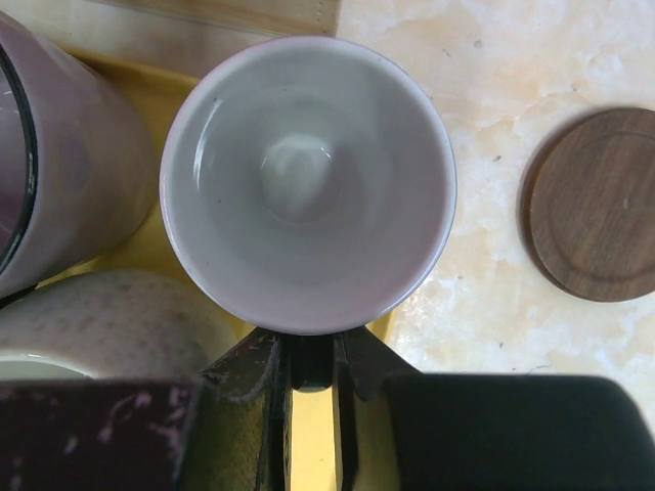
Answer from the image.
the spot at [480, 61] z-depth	0.177 m
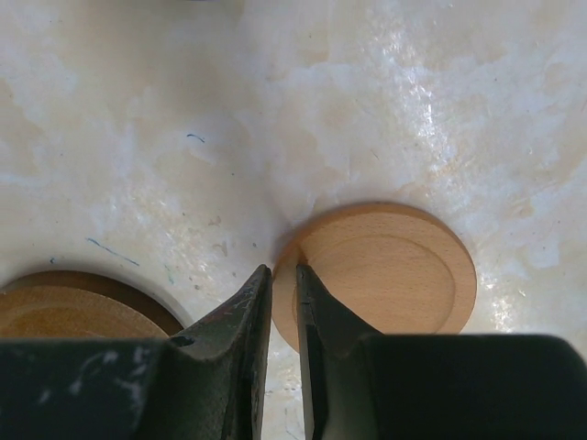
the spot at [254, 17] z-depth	0.114 m
